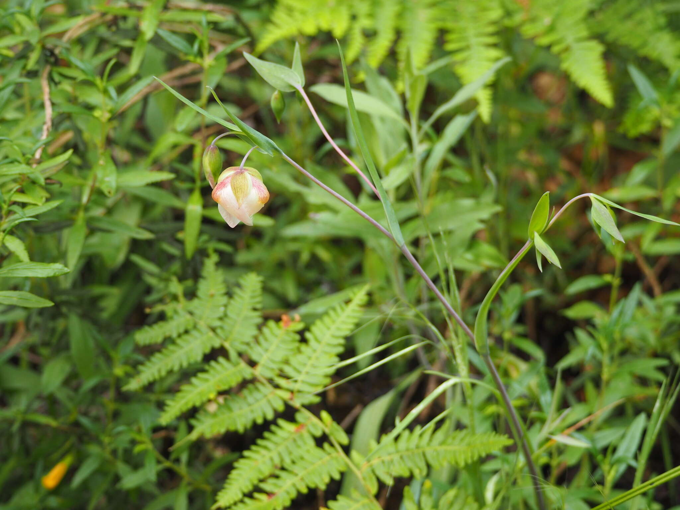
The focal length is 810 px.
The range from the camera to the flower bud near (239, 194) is 320mm.
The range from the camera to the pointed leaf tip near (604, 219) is 303mm.
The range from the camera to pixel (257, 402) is 423mm.
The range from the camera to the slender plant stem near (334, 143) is 356mm.
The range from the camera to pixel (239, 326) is 443mm.
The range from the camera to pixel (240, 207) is 321mm.
